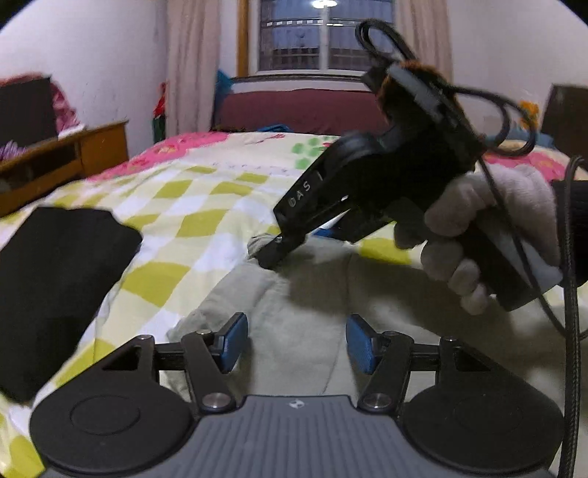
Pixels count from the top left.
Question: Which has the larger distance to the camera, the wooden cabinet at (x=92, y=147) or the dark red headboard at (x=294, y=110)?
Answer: dark red headboard

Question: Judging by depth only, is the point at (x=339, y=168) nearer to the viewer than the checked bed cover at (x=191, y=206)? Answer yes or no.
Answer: yes

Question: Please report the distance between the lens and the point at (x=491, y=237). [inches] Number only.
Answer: 5.0

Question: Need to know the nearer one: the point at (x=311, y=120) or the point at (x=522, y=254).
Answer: point at (x=522, y=254)

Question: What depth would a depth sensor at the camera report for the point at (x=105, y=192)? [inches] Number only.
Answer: 19.0

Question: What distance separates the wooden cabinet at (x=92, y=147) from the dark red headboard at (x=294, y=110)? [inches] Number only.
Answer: 58.0

